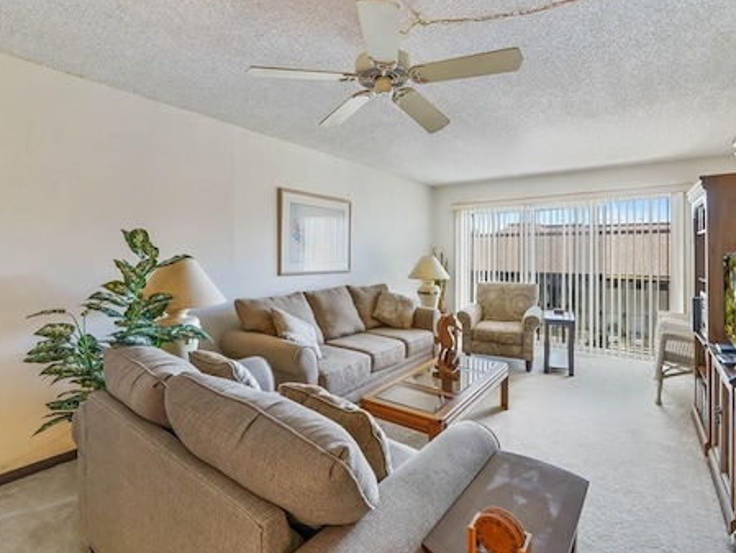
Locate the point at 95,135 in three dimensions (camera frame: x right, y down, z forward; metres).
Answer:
(-1.80, -0.95, 2.58)

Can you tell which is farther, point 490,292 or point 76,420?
point 490,292

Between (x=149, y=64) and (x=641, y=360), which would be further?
(x=641, y=360)

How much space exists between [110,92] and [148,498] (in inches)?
104

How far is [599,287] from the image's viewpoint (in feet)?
16.0

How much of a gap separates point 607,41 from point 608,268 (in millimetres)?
3619

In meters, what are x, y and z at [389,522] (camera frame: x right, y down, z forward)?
(0.06, 0.61, 0.96)

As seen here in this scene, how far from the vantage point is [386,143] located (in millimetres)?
3737

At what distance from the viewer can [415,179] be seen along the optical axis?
550 cm

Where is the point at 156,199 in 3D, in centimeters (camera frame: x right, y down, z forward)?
(-157, -59, 289)

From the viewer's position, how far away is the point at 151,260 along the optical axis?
93.2 inches

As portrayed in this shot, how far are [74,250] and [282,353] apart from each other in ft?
4.89

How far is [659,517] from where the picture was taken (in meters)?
1.87

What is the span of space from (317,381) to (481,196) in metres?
4.00

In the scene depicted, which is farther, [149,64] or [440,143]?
[440,143]

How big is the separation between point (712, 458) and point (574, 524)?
197 centimetres

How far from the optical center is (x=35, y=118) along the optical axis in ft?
7.66

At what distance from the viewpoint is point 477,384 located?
8.66 feet

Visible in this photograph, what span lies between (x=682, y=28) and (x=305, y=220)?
3194 mm

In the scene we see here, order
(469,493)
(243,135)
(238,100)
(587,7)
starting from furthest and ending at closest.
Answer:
(243,135) → (238,100) → (587,7) → (469,493)

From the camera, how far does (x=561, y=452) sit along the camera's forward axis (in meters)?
2.49

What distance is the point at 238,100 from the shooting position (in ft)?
9.11

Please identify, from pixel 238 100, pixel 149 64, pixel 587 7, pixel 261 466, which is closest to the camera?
pixel 261 466
